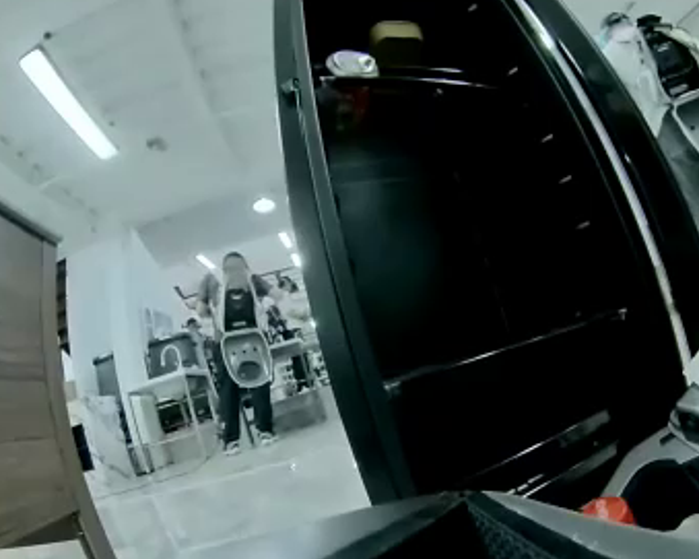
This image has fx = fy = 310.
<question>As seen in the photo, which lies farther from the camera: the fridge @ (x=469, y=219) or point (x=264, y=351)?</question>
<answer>That would be point (x=264, y=351).</answer>
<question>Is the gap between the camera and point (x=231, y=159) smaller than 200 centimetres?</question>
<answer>no</answer>
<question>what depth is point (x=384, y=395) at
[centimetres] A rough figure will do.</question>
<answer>Estimated at 21 centimetres.</answer>
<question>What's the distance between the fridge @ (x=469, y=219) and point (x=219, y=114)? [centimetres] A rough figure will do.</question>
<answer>Approximately 345 centimetres.</answer>
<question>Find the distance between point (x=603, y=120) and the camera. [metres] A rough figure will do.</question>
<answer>Its depth is about 0.29 metres.</answer>
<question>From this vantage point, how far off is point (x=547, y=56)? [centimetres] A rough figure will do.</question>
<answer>Depth: 34 centimetres.</answer>
